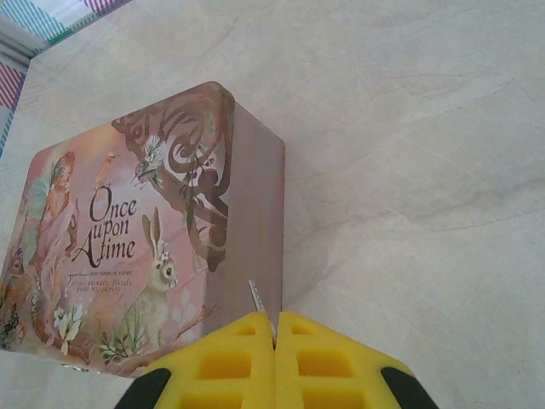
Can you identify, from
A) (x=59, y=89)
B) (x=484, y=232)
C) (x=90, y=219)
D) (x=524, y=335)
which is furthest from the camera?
(x=59, y=89)

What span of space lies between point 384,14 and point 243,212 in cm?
19.1

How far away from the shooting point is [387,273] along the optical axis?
0.209 meters

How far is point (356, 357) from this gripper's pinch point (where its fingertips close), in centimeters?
3.0

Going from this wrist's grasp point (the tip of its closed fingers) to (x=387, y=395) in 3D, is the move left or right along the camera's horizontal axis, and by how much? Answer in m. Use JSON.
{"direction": "right", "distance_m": 0.018}

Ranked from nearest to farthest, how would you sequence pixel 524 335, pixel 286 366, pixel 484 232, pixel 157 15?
pixel 286 366 → pixel 524 335 → pixel 484 232 → pixel 157 15

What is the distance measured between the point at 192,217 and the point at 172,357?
0.125m

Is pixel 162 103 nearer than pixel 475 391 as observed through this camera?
No

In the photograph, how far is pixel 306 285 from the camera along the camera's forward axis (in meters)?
0.235

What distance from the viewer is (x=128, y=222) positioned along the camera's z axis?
221 mm

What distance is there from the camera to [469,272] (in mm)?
186

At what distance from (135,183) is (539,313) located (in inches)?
9.60

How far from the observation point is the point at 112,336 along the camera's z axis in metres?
0.201

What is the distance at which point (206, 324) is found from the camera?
0.169 meters

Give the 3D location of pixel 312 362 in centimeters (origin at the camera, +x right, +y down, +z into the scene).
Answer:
(1.0, 3.4, 7.3)

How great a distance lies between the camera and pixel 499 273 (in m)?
0.179

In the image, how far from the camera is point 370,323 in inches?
8.13

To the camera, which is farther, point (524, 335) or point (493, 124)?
point (493, 124)

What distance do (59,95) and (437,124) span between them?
574mm

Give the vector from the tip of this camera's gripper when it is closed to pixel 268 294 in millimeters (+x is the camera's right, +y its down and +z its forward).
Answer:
(-1, 25, 134)

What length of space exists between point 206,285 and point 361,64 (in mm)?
201

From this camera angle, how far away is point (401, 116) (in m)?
0.229

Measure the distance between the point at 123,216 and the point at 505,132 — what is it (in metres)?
0.244

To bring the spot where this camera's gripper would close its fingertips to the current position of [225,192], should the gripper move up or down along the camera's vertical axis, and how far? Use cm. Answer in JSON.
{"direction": "up", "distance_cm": 4.2}

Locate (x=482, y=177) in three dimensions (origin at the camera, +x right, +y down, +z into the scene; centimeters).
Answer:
(12.5, -1.6, 19.4)

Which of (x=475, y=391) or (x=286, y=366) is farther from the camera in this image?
(x=475, y=391)

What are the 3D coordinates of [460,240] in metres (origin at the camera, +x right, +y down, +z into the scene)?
(0.111, 0.020, 0.192)
